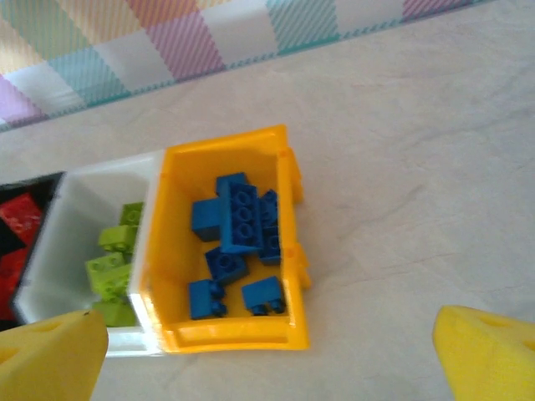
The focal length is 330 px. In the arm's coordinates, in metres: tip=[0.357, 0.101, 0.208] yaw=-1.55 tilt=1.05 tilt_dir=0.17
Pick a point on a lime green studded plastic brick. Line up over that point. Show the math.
Lime green studded plastic brick: pixel (130, 215)
Where the gripper would land: (336, 379)
Offset right in the image ~ -0.201 m
Offset up in the image ~ 0.165 m
Image right, in the arm's axes = (cos(yaw), sin(yaw)) = (cos(-1.55), sin(-1.55)) = (0.021, -1.000)
Image up, in the arm's axes = (-sin(yaw), cos(yaw)) = (1.000, 0.021)
Move = offset right * image right + offset up * image up = -0.201 * (0.021, -1.000) + 0.165 * (1.000, 0.021) = (0.161, 0.204) m
Goal = tip + move = (0.357, 0.101) + (0.161, 0.204) = (0.518, 0.305) m
Length of the move = sqrt(0.161**2 + 0.204**2) = 0.260 m
Lined up before the move (within 0.02 m)? 0.260 >= 0.02, so no
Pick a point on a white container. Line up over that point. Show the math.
White container: pixel (92, 194)
Where the gripper would land: (336, 379)
Offset right in the image ~ -0.240 m
Offset up in the image ~ 0.185 m
Image right, in the arm's axes = (cos(yaw), sin(yaw)) = (cos(-1.55), sin(-1.55)) = (0.021, -1.000)
Image up, in the arm's axes = (-sin(yaw), cos(yaw)) = (1.000, 0.021)
Move = offset right * image right + offset up * image up = -0.240 * (0.021, -1.000) + 0.185 * (1.000, 0.021) = (0.180, 0.244) m
Goal = tip + move = (0.357, 0.101) + (0.180, 0.244) = (0.537, 0.345) m
Length of the move = sqrt(0.180**2 + 0.244**2) = 0.303 m
Lined up before the move (within 0.02 m)? 0.303 >= 0.02, so no
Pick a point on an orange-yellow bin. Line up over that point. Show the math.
Orange-yellow bin: pixel (261, 154)
Where the gripper would land: (336, 379)
Offset right in the image ~ -0.040 m
Offset up in the image ~ 0.184 m
Image right, in the arm's axes = (cos(yaw), sin(yaw)) = (cos(-1.55), sin(-1.55)) = (0.021, -1.000)
Image up, in the arm's axes = (-sin(yaw), cos(yaw)) = (1.000, 0.021)
Move = offset right * image right + offset up * image up = -0.040 * (0.021, -1.000) + 0.184 * (1.000, 0.021) = (0.183, 0.044) m
Goal = tip + move = (0.357, 0.101) + (0.183, 0.044) = (0.540, 0.145) m
Length of the move = sqrt(0.183**2 + 0.044**2) = 0.188 m
Lined up before the move (within 0.02 m)? 0.188 >= 0.02, so no
